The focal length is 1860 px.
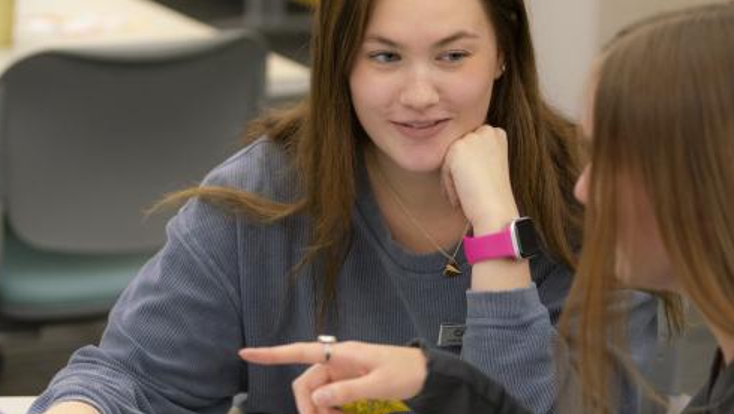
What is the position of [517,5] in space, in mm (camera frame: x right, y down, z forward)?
(154, -207, 1924)

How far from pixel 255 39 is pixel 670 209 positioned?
1.94 m

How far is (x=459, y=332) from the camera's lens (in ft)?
6.25

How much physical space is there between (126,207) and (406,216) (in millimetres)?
1292

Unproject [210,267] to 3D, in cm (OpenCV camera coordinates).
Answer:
(-16, 6, 187)

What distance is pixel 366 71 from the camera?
187 centimetres

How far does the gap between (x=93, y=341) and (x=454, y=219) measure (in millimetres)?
2199

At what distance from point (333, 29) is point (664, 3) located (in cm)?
328

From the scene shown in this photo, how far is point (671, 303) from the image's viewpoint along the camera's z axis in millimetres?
1799

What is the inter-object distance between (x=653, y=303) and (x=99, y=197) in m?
1.48

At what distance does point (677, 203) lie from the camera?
1.24 metres

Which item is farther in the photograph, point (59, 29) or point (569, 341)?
point (59, 29)

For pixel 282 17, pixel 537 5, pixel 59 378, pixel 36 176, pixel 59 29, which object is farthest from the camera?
pixel 282 17

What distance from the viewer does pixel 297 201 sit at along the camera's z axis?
1.90 metres

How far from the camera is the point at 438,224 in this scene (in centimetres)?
193

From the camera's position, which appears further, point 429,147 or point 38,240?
point 38,240

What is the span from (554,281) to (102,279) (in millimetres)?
1463

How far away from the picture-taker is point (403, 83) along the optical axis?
6.09 feet

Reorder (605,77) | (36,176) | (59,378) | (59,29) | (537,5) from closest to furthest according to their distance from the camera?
1. (605,77)
2. (59,378)
3. (36,176)
4. (59,29)
5. (537,5)

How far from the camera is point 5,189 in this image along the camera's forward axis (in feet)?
10.1

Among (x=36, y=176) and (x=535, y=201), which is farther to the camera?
(x=36, y=176)

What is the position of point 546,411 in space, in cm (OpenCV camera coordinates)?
(17, 19, 177)

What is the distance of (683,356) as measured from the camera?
9.83 feet
